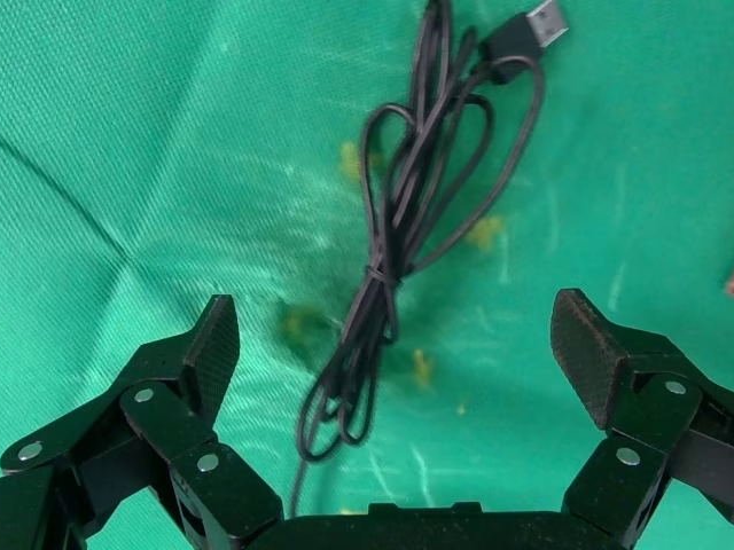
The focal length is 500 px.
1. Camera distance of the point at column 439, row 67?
~6.4 inches
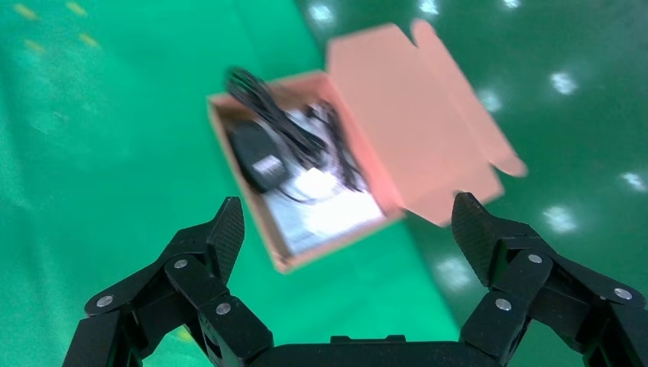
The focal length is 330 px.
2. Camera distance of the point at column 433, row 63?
~22.9 inches
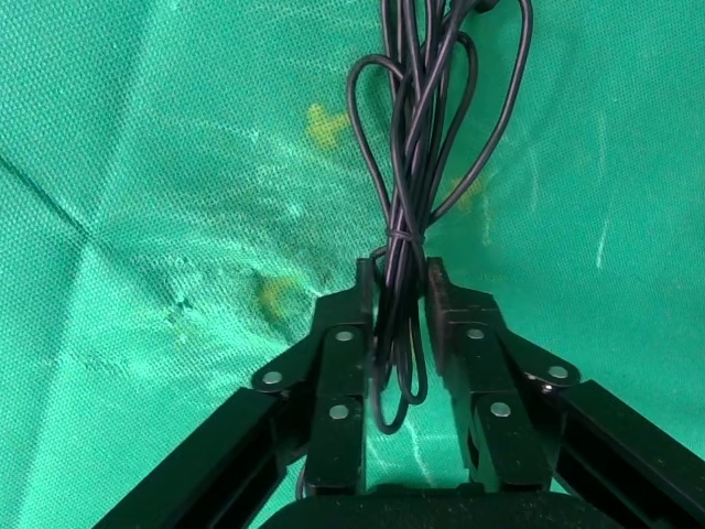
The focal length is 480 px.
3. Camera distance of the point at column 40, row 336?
~6.2 inches
